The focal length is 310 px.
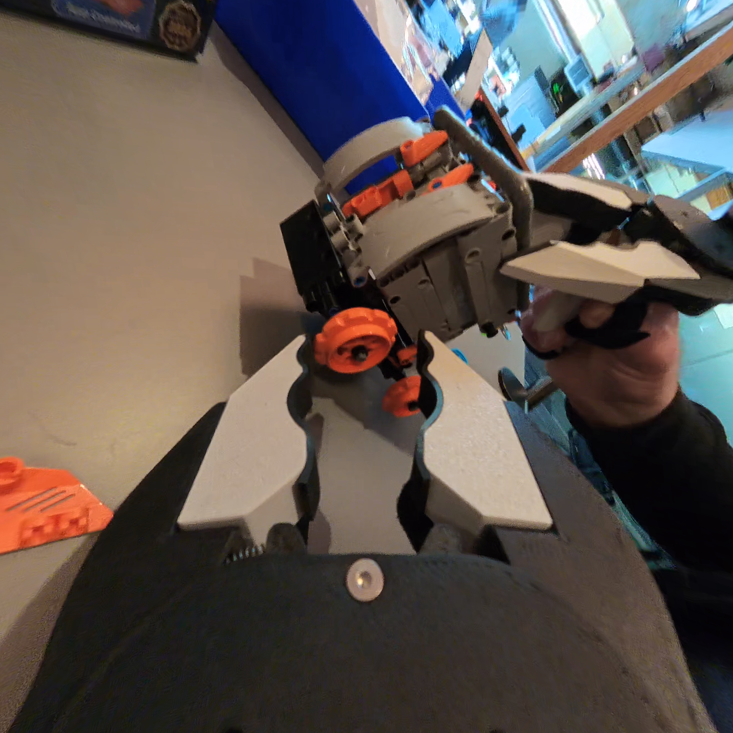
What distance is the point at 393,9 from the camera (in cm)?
25.7

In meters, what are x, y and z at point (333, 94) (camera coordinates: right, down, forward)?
(-0.030, -0.241, 0.273)

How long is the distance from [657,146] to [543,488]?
7.335m

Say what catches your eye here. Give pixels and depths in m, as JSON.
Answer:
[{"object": "smaller orange wheel", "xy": [402, 396], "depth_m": 0.185}, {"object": "flat orange slotted panel", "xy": [43, 507], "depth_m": 0.100}]

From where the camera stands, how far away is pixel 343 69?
25.8 cm

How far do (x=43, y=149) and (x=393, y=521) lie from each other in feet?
0.877

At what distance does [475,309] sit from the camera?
0.165 meters

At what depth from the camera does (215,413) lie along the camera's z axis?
8.7 cm

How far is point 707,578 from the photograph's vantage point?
9.54 inches

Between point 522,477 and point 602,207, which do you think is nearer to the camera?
point 522,477

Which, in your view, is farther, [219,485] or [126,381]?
[126,381]

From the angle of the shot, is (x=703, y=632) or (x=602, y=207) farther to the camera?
(x=703, y=632)

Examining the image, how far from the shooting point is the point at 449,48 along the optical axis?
4.374 meters

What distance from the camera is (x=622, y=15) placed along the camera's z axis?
3.999m

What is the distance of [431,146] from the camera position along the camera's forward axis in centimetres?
14.0

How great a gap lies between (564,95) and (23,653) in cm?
712.8

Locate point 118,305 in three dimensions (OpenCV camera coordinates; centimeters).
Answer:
(-11.2, -2.8, 13.9)
